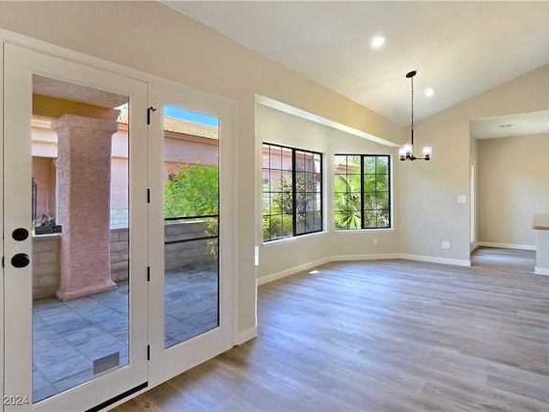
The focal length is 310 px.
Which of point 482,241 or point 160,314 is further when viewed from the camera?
point 482,241

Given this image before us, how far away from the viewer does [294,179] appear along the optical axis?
578 cm

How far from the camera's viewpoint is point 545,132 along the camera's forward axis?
7.36 meters

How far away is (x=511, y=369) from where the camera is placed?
7.99ft

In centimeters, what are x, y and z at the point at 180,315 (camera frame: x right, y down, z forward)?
(-76, 89, 257)

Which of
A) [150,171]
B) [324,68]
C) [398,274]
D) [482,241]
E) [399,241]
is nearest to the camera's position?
[150,171]

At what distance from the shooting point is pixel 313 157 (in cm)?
621

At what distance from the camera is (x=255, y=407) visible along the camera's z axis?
205 centimetres

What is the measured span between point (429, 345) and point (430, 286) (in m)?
2.12

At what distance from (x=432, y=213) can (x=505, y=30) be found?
346 centimetres

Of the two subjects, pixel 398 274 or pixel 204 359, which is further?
pixel 398 274

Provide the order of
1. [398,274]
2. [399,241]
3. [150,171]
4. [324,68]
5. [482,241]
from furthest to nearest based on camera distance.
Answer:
[482,241] > [399,241] > [398,274] > [324,68] > [150,171]

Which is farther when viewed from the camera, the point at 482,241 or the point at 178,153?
the point at 482,241

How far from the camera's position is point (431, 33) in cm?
364

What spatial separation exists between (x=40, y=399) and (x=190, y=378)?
3.07ft

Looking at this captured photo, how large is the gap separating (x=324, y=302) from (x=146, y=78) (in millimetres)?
3202

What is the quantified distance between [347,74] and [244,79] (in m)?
1.77

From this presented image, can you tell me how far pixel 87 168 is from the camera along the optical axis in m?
2.06

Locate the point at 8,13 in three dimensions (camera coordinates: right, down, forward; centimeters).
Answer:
(-142, -103, 171)

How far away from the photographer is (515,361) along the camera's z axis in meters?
2.54

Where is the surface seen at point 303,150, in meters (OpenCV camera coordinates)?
(0.55, -1.05, 5.89)

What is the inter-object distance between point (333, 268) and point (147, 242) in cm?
419

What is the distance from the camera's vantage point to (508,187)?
7.94 m
